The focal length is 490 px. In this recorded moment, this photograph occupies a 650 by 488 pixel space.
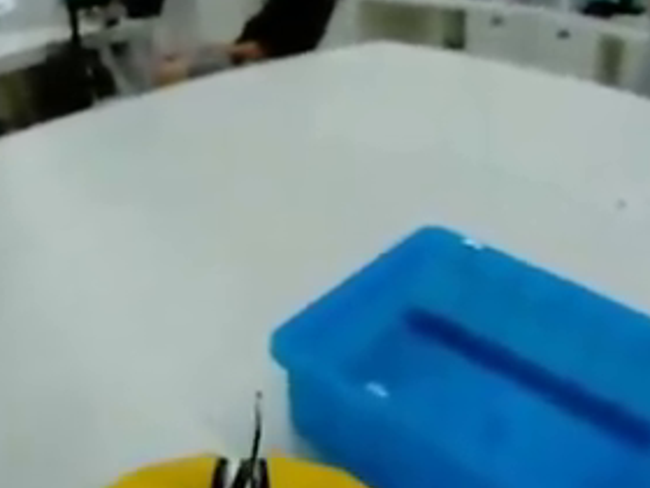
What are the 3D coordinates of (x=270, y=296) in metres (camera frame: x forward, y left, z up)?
(0.304, 0.034, -0.033)

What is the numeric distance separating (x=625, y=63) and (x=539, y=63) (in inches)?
35.33

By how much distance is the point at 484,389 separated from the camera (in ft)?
0.775

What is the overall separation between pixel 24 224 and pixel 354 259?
0.934ft

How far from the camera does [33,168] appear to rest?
483 millimetres

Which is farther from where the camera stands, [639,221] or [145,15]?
[145,15]

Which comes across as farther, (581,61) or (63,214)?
(581,61)

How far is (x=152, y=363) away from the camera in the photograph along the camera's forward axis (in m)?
0.249

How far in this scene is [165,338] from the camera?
26.8 cm

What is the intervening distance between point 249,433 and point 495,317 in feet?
0.454

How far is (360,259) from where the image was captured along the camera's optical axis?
34.0 cm

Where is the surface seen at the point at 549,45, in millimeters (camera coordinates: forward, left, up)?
(2178, -1180, 965)

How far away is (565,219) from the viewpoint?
38.9 cm

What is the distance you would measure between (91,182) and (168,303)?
0.738ft

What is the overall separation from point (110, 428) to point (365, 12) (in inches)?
122.21

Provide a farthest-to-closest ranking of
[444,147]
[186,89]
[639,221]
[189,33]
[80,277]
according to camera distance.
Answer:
[189,33]
[186,89]
[444,147]
[639,221]
[80,277]

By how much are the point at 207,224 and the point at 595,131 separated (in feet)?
1.750

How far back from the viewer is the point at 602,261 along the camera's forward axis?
0.337 m

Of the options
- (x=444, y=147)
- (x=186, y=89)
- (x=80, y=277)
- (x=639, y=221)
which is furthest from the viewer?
(x=186, y=89)

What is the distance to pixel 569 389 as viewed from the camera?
0.226m

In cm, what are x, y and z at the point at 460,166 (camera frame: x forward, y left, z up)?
(47.9, -13.8, 7.6)

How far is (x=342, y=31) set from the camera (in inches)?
109.37

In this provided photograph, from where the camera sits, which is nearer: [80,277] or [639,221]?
[80,277]
